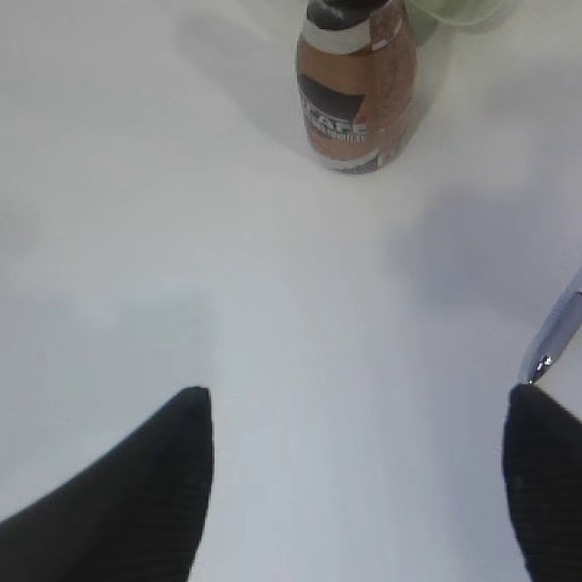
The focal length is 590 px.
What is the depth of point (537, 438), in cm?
10.0
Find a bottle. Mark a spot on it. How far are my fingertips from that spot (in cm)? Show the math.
Where the fingertips would meet: pixel (358, 428), depth ≈ 12.0 cm
Bottle: pixel (355, 60), depth ≈ 24.7 cm
Forward = object depth − fingertip depth = 24.7 − 12.0 = 12.7 cm
Right of the fingertips ≈ 0.1 cm
Down from the fingertips ≈ -11.9 cm
Total distance = √(forward² + right² + down²) = √(12.7² + 0.1² + (-11.9)²) = 17.4 cm
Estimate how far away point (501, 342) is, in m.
0.323
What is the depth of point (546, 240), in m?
0.336
